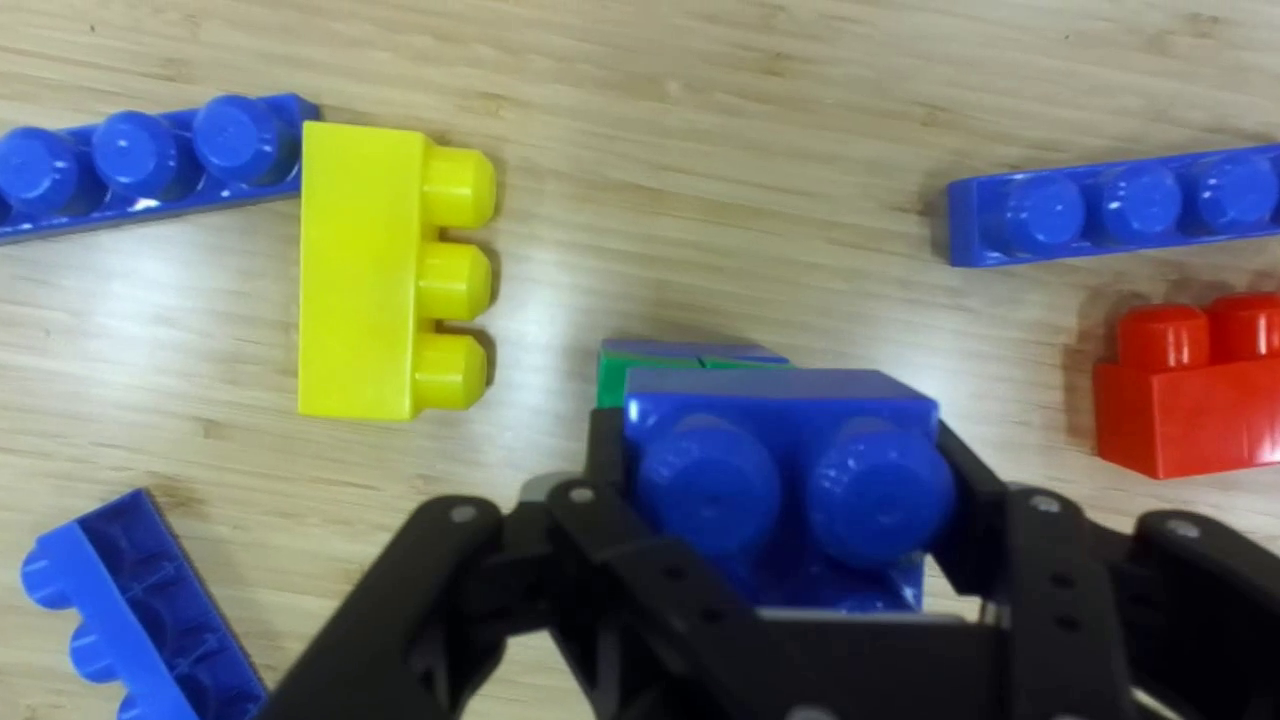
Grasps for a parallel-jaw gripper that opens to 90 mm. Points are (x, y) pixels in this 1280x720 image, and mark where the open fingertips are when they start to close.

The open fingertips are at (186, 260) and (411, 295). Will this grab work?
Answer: No

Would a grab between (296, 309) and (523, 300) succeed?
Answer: Yes

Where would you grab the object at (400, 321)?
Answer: [[297, 261], [522, 299]]

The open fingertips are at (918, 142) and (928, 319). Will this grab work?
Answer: No

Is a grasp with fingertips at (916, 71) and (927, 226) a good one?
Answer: No

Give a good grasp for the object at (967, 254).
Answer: [[1039, 138], [1039, 289]]

